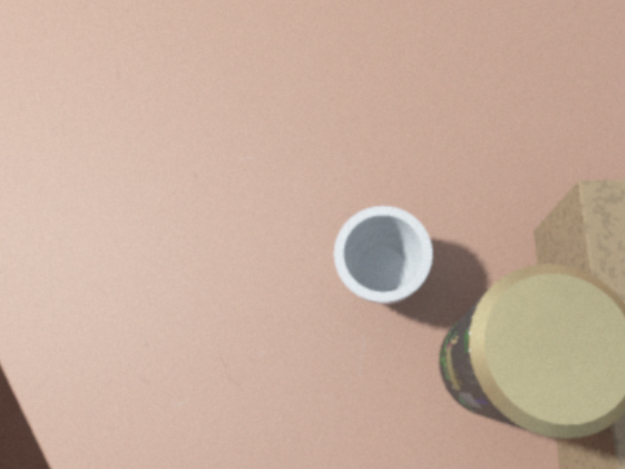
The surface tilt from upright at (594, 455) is 0°.
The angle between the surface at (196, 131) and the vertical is 90°.
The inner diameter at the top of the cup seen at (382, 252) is 4 cm.
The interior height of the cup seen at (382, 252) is 4 cm.
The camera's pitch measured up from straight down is 17°.
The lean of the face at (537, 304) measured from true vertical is 90°.
